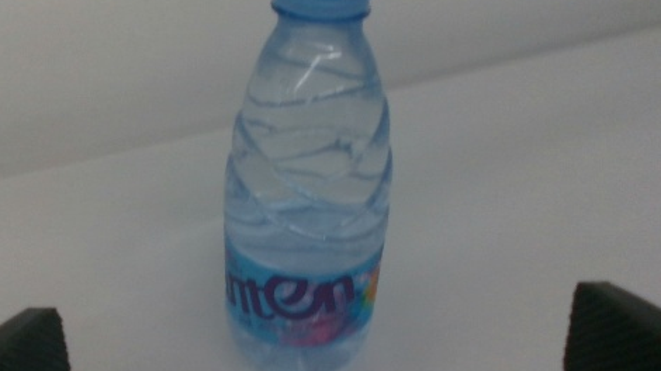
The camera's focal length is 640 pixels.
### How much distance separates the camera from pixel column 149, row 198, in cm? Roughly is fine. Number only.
36

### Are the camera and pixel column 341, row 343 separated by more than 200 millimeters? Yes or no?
Yes.

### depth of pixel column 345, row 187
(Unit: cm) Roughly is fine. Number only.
22

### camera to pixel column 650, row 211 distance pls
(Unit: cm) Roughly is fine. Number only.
38

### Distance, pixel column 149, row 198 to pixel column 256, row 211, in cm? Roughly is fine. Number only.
16

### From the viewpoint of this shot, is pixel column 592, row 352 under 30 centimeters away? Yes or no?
Yes.

